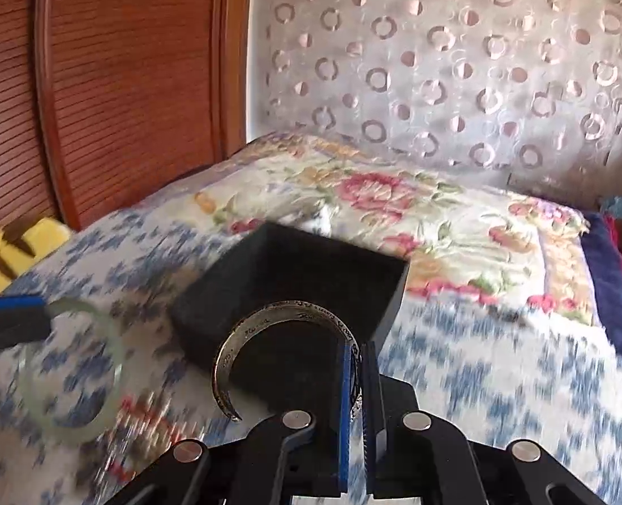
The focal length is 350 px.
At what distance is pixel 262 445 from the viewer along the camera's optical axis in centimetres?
6.9

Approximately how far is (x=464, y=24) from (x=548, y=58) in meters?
0.486

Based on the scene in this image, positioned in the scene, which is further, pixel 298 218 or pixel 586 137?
pixel 586 137

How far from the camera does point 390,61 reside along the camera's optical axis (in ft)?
5.658

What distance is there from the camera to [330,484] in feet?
0.206

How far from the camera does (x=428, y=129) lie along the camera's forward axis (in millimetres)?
1847

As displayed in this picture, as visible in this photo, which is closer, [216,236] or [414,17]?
[216,236]

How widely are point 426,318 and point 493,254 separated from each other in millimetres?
688

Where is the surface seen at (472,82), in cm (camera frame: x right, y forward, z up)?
(84.6, 159.0, 94.5)

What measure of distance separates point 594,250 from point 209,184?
124.9 centimetres

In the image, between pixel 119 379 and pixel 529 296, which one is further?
pixel 529 296

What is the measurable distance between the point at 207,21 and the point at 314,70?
1038 mm

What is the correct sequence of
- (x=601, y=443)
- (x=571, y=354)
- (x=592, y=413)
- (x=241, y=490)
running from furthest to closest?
(x=571, y=354) > (x=592, y=413) > (x=601, y=443) > (x=241, y=490)

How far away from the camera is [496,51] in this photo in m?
1.435

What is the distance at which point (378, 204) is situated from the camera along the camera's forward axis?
1057 mm

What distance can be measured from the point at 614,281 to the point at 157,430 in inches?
44.23

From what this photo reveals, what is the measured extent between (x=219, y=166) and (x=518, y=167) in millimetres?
1598

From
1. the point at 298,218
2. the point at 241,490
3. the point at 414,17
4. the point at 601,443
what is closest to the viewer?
the point at 241,490

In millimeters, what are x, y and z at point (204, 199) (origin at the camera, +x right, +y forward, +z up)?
(-300, 936, 146)

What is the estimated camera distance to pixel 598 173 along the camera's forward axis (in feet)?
4.701

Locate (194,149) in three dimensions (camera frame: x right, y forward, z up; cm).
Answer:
(-44.8, 123.4, 38.8)

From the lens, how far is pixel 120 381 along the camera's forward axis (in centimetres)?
22.2

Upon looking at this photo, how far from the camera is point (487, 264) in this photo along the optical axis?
0.805m
